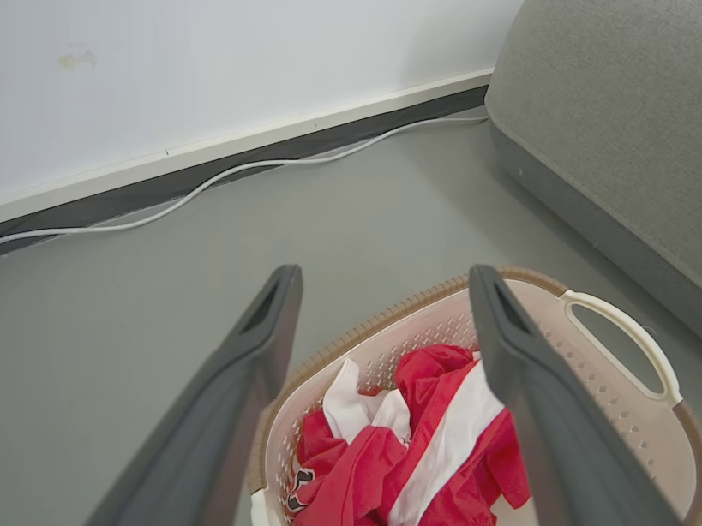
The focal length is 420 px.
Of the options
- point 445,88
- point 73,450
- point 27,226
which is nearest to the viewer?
point 73,450

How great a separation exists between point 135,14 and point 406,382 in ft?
1.238

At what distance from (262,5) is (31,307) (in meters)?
0.357

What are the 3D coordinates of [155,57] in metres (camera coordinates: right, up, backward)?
(-0.183, 0.193, -0.395)

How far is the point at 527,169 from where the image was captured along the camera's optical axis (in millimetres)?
495

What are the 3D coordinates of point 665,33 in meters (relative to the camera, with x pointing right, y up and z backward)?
(0.266, 0.194, -0.331)

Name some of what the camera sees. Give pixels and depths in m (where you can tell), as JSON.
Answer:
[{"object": "white wall", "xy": [80, 47], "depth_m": 0.356}, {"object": "white cable", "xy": [209, 183]}]

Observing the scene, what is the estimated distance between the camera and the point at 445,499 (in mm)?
256

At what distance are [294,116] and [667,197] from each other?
41.3 centimetres

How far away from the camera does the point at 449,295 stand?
307 mm

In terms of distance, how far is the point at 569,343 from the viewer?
1.067 ft

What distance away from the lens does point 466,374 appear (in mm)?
262

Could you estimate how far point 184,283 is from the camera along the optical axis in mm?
420

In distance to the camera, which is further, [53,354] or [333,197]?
[333,197]

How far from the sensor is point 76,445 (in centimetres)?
32.3

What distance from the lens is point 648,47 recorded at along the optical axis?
34.2cm

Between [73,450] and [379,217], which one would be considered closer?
[73,450]

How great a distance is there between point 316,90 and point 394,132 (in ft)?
0.467
